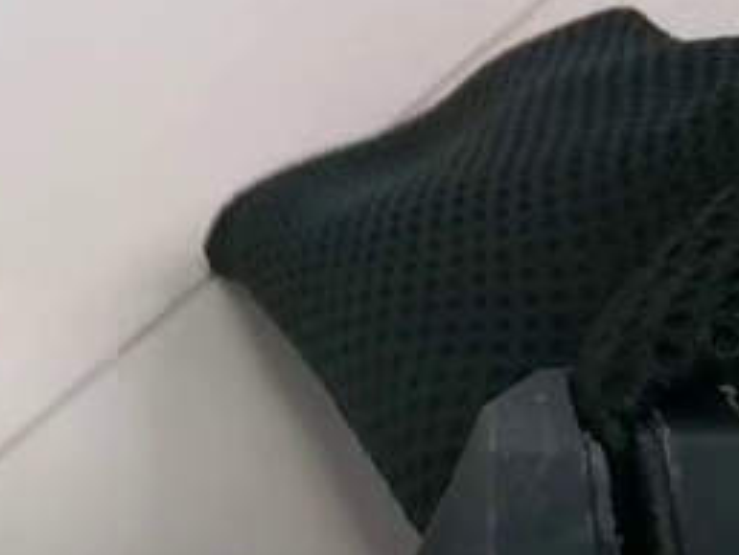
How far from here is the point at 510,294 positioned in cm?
13.4

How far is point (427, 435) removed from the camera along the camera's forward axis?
0.447ft

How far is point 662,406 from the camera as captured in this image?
7.8cm

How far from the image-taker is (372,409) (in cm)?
15.1

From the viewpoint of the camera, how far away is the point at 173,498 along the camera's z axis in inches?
6.82

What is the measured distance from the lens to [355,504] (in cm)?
17.0

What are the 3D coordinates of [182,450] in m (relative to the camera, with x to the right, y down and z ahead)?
(-0.029, 0.027, 0.181)

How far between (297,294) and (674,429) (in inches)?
4.37

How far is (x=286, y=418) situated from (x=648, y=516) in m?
0.119

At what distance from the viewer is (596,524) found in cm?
6.7

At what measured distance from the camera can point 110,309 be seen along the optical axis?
20.6 centimetres

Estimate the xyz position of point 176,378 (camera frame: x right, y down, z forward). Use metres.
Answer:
(-0.032, 0.017, 0.193)

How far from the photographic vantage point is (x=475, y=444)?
75mm

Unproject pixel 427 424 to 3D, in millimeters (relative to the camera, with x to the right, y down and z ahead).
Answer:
(7, 18, 138)
